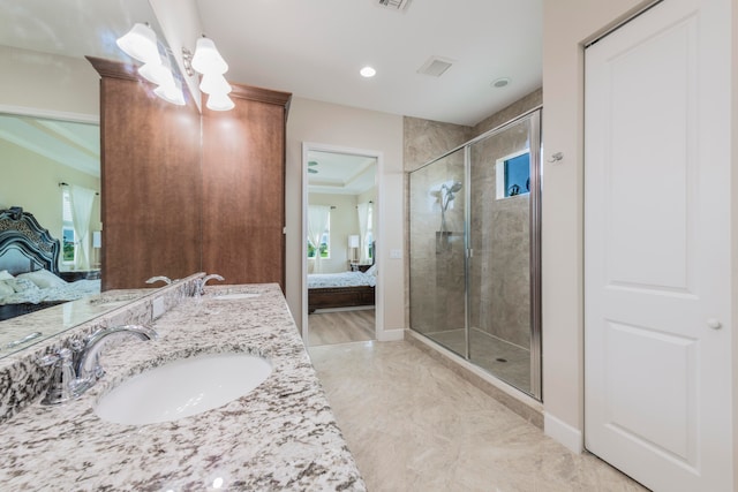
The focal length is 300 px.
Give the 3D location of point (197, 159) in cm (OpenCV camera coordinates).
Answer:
(-124, -63, 215)

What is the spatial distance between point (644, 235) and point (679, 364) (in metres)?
0.57

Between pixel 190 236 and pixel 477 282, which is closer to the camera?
pixel 190 236

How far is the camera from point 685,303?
4.07ft

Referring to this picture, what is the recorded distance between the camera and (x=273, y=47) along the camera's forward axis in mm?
2406

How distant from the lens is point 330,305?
16.9ft

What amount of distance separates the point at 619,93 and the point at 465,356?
221 cm

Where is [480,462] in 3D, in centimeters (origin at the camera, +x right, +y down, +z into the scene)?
(60, 116, 159)

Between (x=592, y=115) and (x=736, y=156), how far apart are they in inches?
23.7

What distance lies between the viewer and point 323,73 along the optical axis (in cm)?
277

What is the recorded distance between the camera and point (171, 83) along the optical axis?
146 cm

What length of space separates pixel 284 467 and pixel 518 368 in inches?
101

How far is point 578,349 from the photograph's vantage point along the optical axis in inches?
63.1

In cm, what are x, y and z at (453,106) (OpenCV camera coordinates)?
(98, -162, 344)

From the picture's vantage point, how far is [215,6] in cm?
198

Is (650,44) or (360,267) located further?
(360,267)

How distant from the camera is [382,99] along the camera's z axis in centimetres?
328

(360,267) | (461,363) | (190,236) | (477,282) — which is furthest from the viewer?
(360,267)

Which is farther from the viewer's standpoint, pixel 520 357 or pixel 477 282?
pixel 477 282

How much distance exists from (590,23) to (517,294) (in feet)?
7.57

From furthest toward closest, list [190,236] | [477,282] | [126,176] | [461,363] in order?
[477,282] > [461,363] > [190,236] > [126,176]

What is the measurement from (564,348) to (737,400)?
0.64 metres

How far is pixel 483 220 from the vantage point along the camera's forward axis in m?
3.27
